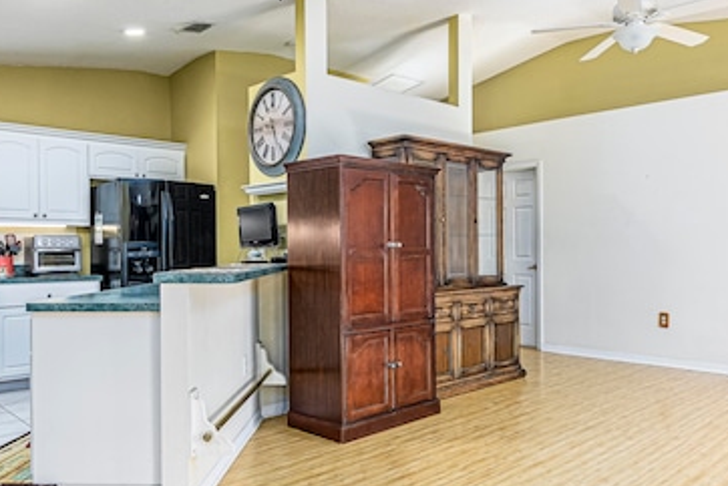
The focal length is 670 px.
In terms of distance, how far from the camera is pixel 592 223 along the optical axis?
21.0 feet

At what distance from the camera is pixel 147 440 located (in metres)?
2.84

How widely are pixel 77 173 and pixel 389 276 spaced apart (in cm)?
311

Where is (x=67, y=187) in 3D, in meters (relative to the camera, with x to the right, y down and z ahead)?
(-2.46, -0.46, 5.64)

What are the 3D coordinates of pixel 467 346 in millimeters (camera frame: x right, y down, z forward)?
(805, 802, 5114)

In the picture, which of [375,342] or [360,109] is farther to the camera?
[360,109]

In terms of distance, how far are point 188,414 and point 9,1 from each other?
9.49ft

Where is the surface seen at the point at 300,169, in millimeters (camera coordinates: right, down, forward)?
(-382, -446, 4077)

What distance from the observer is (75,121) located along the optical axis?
590cm

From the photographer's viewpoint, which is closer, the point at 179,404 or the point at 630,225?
the point at 179,404

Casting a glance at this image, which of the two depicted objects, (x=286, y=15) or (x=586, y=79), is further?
(x=586, y=79)

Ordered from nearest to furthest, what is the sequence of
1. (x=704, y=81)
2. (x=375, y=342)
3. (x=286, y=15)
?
(x=375, y=342) < (x=286, y=15) < (x=704, y=81)

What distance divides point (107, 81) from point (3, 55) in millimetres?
962

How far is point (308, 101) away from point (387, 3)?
963 mm

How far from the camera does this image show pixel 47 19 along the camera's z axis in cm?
450

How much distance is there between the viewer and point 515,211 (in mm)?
7182

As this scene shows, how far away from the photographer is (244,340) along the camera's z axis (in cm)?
401

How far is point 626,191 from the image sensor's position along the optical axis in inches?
243

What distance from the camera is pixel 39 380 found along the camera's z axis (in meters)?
2.86

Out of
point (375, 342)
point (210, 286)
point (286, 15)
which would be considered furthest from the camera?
point (286, 15)

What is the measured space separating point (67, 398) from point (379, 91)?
10.7 ft

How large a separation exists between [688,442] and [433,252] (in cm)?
195

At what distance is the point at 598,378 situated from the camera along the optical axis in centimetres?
545
